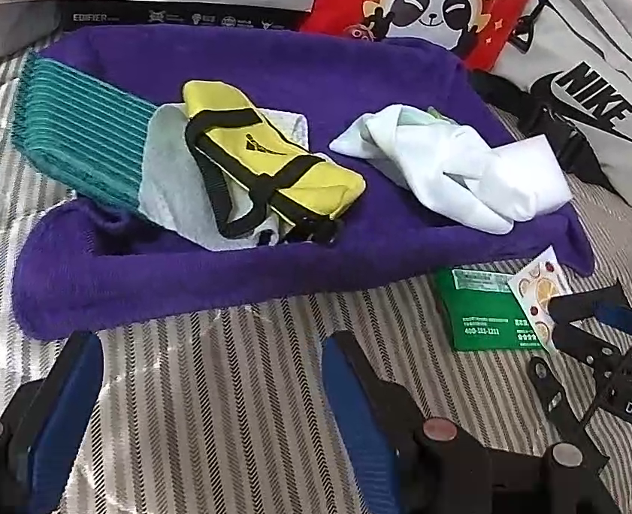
Hey, which is nearer the camera, the purple towel at pixel (x=294, y=270) or the white cloth at pixel (x=459, y=167)?
a. the purple towel b. the white cloth
a
please estimate depth for the yellow pouch at pixel (x=264, y=158)
a. 11.3 centimeters b. 23.0 centimeters c. 95.4 centimeters d. 46.9 centimeters
b
In terms of distance to the camera, which is greater: the teal-striped cloth at pixel (x=77, y=128) or the point at (x=536, y=312)?
a. the point at (x=536, y=312) b. the teal-striped cloth at pixel (x=77, y=128)
a
How much distance separates the camera from the point at (x=237, y=155)?
a. 2.3 centimeters b. 10.3 centimeters c. 21.8 centimeters d. 4.9 centimeters
c
For my depth test, please say which of the point at (x=550, y=44) and the point at (x=187, y=59) is the farther object.
a. the point at (x=187, y=59) b. the point at (x=550, y=44)
b
Estimate depth: the point at (x=48, y=121).
a. 32.5 centimeters b. 16.2 centimeters
b
Which is the more faraway one, the point at (x=248, y=487) or the point at (x=465, y=190)?
a. the point at (x=248, y=487) b. the point at (x=465, y=190)
b
How far do you reckon the teal-striped cloth at pixel (x=77, y=128) is from the purple towel at pixel (x=294, y=270)?
a. 5.6 centimeters b. 25.2 centimeters c. 11.9 centimeters d. 53.4 centimeters
c
